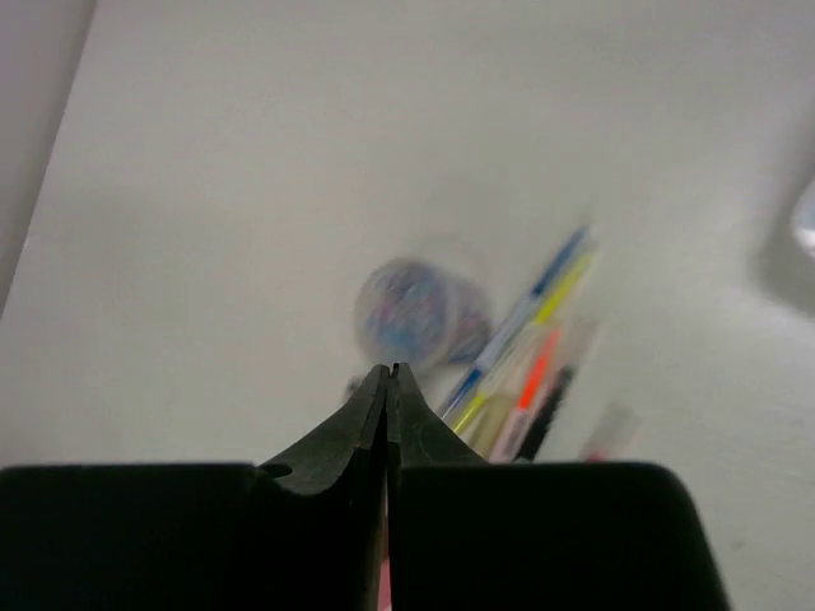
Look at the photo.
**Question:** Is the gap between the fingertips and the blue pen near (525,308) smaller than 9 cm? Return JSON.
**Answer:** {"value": false}

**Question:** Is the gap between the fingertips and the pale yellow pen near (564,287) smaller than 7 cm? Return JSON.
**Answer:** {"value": false}

